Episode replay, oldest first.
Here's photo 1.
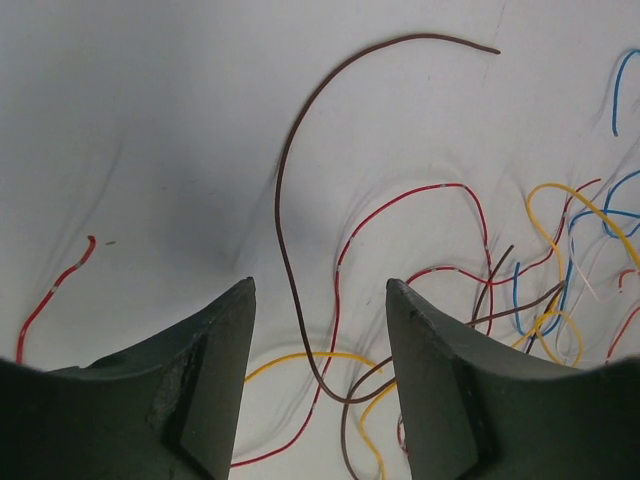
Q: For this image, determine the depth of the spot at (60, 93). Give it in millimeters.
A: The spot at (60, 93) lies at roughly 115mm from the camera.
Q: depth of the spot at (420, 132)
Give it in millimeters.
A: The range from the camera to the spot at (420, 132) is 183mm.
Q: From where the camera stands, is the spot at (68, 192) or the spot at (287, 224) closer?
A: The spot at (68, 192) and the spot at (287, 224) differ in depth, and the closer of them is the spot at (68, 192).
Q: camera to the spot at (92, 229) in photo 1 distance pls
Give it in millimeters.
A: Measured from the camera, the spot at (92, 229) in photo 1 is 127mm away.
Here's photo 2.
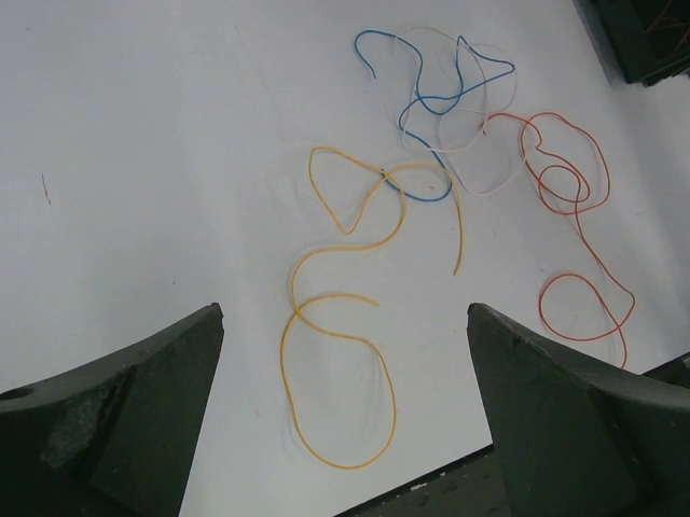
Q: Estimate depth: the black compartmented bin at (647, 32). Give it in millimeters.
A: The z-distance from the camera to the black compartmented bin at (647, 32) is 499mm.
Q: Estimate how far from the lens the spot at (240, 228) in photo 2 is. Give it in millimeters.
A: The scene depth at the spot at (240, 228) in photo 2 is 362mm.
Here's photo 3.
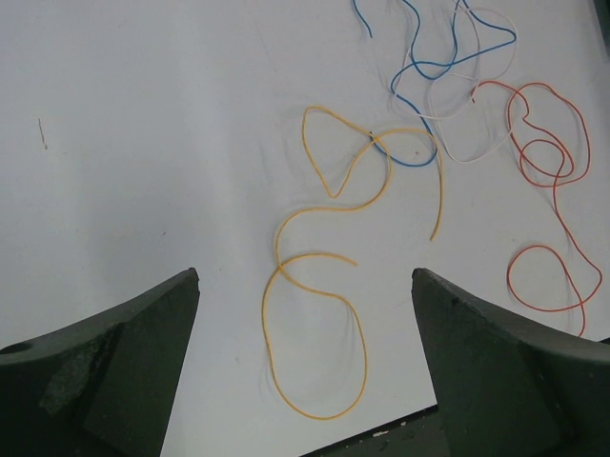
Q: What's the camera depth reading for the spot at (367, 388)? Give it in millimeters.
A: From where the picture was taken, the spot at (367, 388) is about 344mm away.
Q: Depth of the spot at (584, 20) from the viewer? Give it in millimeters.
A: In camera coordinates, the spot at (584, 20) has a depth of 463mm.
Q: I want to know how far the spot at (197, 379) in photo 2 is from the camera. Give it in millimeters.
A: The distance from the camera to the spot at (197, 379) in photo 2 comes out to 125mm.
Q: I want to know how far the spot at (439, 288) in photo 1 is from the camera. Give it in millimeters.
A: The distance between the lens and the spot at (439, 288) in photo 1 is 212mm.
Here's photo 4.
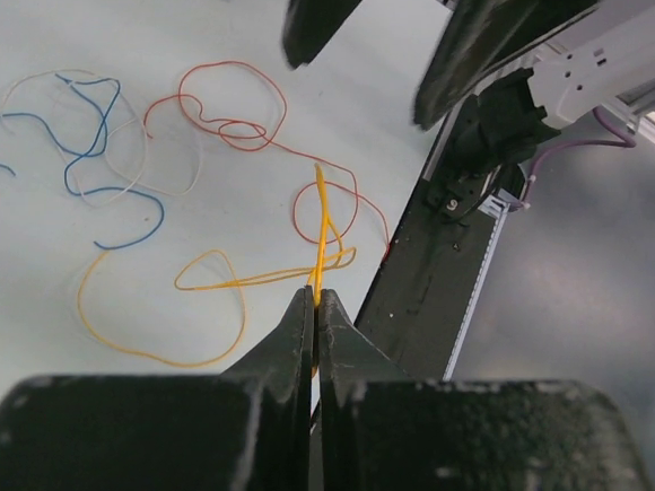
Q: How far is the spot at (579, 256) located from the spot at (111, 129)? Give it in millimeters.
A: distance from the spot at (579, 256) to the spot at (111, 129) is roughly 635mm
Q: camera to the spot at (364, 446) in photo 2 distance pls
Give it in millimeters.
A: The z-distance from the camera to the spot at (364, 446) in photo 2 is 351mm.
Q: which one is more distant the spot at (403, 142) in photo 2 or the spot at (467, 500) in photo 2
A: Seen from the camera, of the spot at (403, 142) in photo 2 and the spot at (467, 500) in photo 2 the further one is the spot at (403, 142) in photo 2.
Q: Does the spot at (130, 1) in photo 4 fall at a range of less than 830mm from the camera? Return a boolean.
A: True
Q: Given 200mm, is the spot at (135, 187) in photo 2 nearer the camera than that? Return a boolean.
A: False
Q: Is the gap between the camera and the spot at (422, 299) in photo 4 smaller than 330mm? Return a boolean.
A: False
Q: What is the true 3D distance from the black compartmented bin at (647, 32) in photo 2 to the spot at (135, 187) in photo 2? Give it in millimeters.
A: The vector from the black compartmented bin at (647, 32) in photo 2 to the spot at (135, 187) in photo 2 has a length of 595mm.
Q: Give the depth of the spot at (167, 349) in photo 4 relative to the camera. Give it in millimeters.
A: The camera is separated from the spot at (167, 349) in photo 4 by 425mm.
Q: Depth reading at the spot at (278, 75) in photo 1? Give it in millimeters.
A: The z-distance from the camera to the spot at (278, 75) in photo 1 is 145mm.
